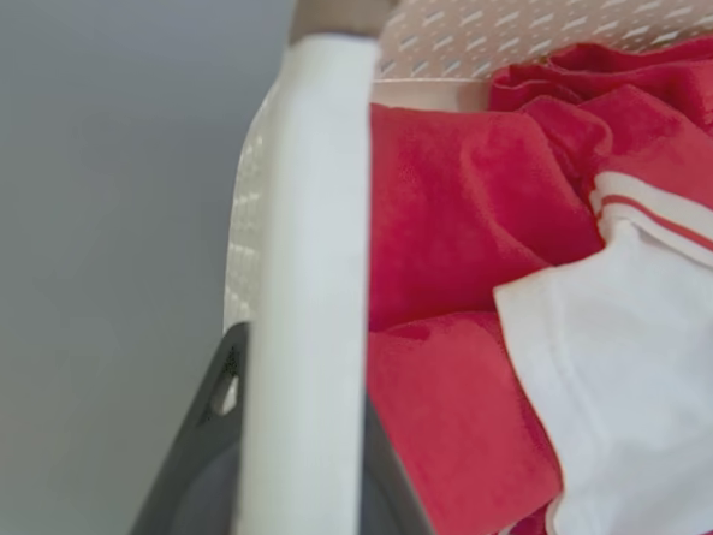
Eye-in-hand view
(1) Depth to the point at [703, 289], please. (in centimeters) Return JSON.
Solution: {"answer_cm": 17.0}
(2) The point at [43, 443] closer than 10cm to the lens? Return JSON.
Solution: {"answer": false}
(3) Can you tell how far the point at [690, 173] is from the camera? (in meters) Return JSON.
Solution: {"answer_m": 0.173}
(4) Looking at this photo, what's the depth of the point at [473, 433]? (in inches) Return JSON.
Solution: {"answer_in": 5.9}
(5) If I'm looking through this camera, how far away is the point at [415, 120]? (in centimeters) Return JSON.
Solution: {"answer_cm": 16.9}
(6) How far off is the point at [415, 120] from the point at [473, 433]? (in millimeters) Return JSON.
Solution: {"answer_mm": 85}
